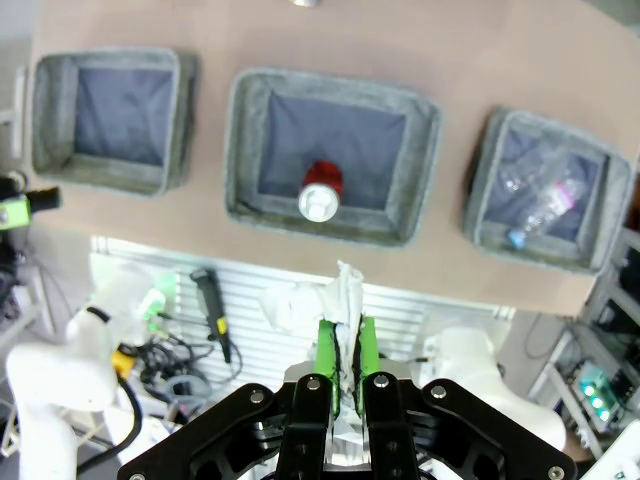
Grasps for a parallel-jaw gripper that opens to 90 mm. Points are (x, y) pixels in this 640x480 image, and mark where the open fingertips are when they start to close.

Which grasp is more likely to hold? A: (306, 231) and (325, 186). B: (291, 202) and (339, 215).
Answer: B

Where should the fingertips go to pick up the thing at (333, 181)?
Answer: [[293, 189], [346, 198]]

